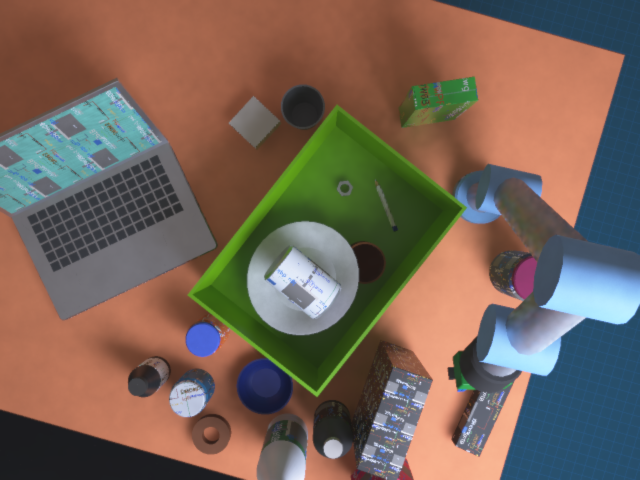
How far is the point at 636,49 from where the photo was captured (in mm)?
1876

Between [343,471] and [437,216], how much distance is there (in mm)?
500

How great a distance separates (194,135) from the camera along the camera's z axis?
118.2cm

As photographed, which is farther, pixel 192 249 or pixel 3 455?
pixel 3 455

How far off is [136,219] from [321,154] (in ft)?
1.168

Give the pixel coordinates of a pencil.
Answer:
[386, 206]

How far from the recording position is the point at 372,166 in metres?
1.177

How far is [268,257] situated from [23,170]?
1.424ft

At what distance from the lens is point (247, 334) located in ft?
3.409

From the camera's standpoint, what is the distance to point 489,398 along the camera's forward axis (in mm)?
1149

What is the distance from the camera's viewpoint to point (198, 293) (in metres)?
1.054

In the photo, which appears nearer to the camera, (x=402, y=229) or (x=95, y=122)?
(x=95, y=122)

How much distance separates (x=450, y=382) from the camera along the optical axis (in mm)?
1188

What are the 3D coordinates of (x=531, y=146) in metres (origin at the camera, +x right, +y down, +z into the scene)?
(0.385, -0.170, 1.177)

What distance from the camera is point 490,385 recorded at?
2.768 feet

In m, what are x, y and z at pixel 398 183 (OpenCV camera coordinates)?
(0.143, -0.103, 1.178)

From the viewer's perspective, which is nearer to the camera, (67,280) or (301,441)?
(301,441)

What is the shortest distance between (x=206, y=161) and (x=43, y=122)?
11.34 inches
